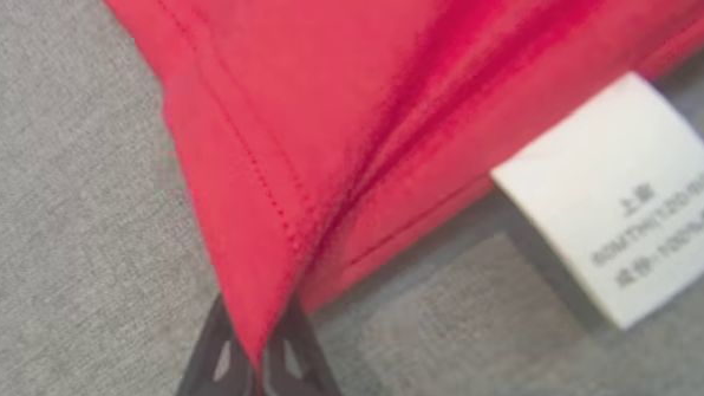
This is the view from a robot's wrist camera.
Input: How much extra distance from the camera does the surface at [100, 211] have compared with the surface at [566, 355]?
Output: The surface at [100, 211] sits deeper in the scene than the surface at [566, 355], by 2.6 cm.
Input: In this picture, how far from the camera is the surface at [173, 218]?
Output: The z-distance from the camera to the surface at [173, 218] is 13.2 cm.
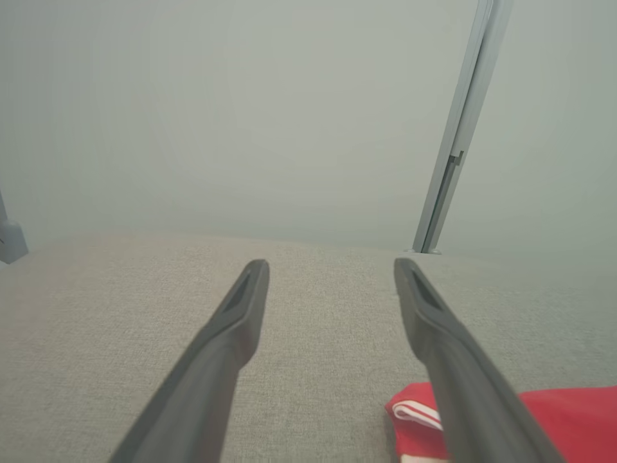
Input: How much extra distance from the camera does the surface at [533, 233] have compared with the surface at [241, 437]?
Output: The surface at [533, 233] sits deeper in the scene than the surface at [241, 437], by 58.6 cm.
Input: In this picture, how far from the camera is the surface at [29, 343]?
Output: The z-distance from the camera to the surface at [29, 343] is 25.8 cm.
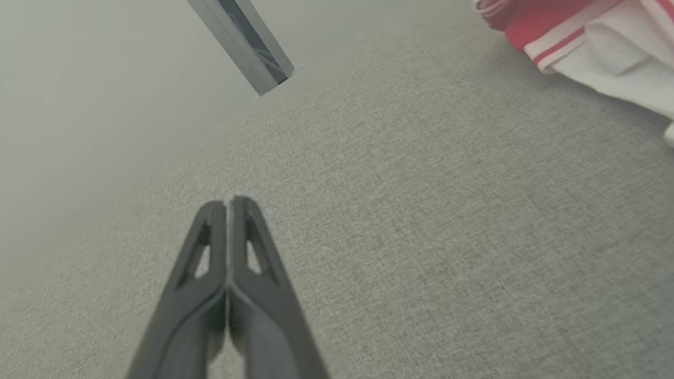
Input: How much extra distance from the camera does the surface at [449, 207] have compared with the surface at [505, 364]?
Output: The surface at [449, 207] sits deeper in the scene than the surface at [505, 364], by 5.2 cm.
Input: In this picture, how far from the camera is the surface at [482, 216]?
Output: The z-distance from the camera to the surface at [482, 216] is 22.2 cm.
